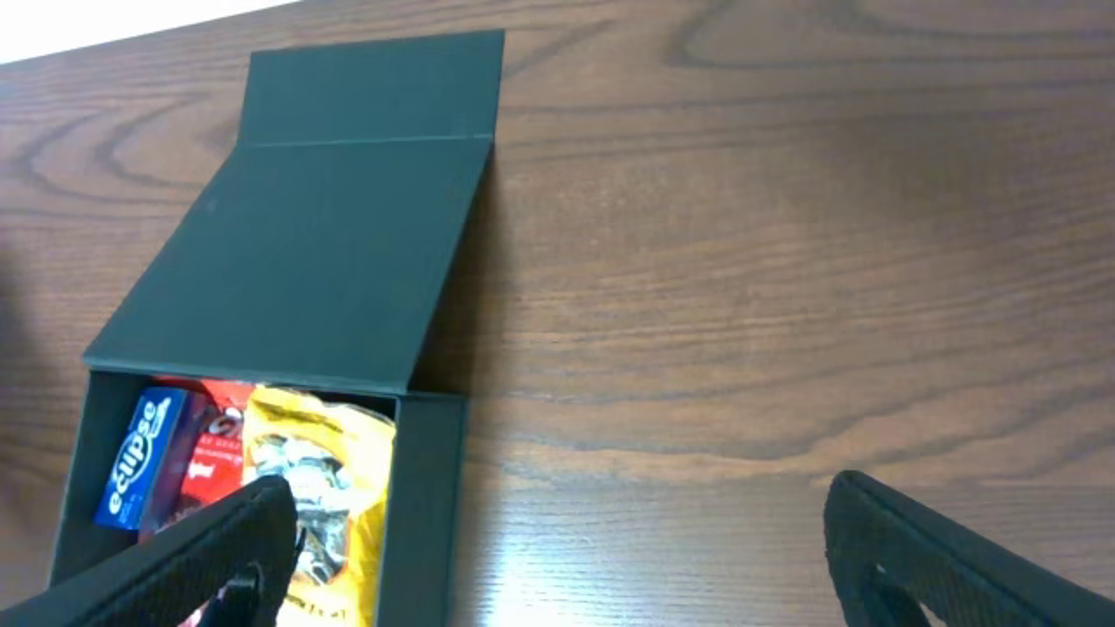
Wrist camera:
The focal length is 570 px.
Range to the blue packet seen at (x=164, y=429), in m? Somewhere near 0.317 meters.
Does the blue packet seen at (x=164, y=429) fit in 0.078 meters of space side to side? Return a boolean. True
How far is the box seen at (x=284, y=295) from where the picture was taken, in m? I'd say 0.313 meters.
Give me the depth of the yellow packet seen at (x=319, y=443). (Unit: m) It's 0.286 meters away.
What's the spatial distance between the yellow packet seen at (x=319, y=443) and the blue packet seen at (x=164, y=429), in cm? About 10.6 centimeters.
